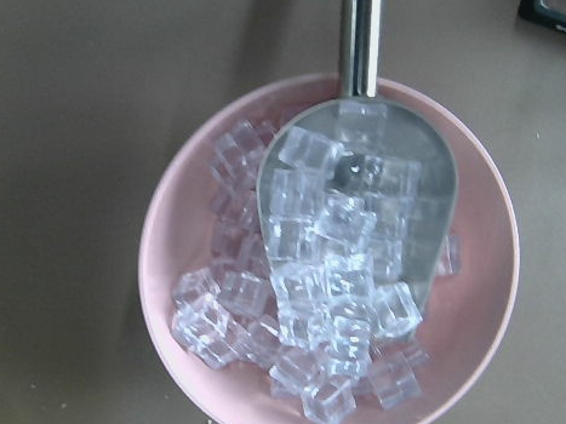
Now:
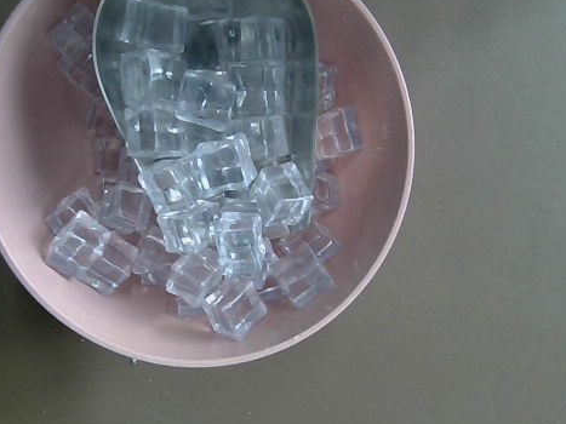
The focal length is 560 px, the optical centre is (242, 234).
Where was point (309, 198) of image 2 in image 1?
[418, 318]
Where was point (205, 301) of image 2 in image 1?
[304, 390]
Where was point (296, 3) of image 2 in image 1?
[441, 157]
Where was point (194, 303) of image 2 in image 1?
[293, 390]
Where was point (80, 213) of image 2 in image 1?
[208, 296]
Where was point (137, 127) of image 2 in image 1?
[278, 234]
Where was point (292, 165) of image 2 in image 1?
[404, 284]
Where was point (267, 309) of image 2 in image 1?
[355, 404]
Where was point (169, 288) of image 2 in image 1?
[272, 373]
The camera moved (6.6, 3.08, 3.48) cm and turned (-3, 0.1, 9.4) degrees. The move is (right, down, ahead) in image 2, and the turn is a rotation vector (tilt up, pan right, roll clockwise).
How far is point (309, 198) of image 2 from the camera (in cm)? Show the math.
In image 1: (418, 318)
Lens distortion: small
Without the rotation = (418, 318) rotated by (3, -0.1, -9.4) degrees = (425, 259)
Disparity in x = 425 - 309 = 116 px
Pixels from centre = 425 - 242 = 183 px
Depth = (focal length * move right - pixels from centre * move ahead) / disparity = (560 * 6.6 - 183 * 3.48) / 116 = (3696 - 636.84) / 116 = 3059.16 / 116 = 26.4 cm
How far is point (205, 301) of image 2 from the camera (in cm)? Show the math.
In image 1: (304, 390)
Lens distortion: small
Without the rotation = (304, 390) rotated by (3, -0.1, -9.4) degrees = (324, 347)
Disparity in x = 324 - 205 = 119 px
Pixels from centre = 324 - 242 = 82 px
Depth = (focal length * move right - pixels from centre * move ahead) / disparity = (560 * 6.6 - 82 * 3.48) / 119 = (3696 - 285.36) / 119 = 3410.64 / 119 = 28.7 cm
